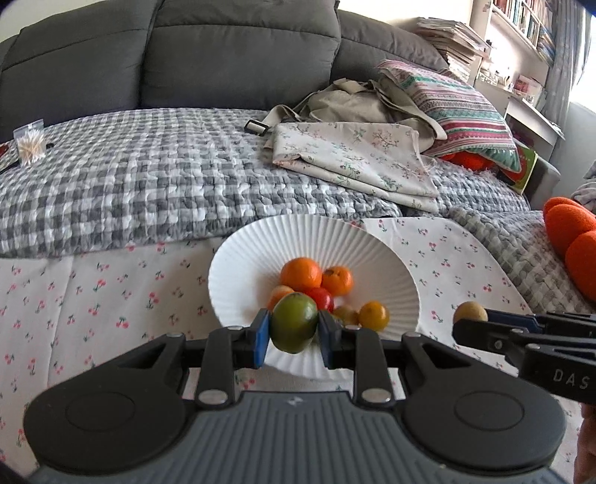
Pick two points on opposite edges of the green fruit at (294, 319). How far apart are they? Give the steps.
Physical span ~ 3.3 cm
Edge pixels: (286, 352), (301, 293)
Apparent span = sqrt((301 - 286)**2 + (352 - 293)**2) = 61 px
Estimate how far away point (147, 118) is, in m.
0.553
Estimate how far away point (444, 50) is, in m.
0.828
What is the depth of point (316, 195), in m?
0.395
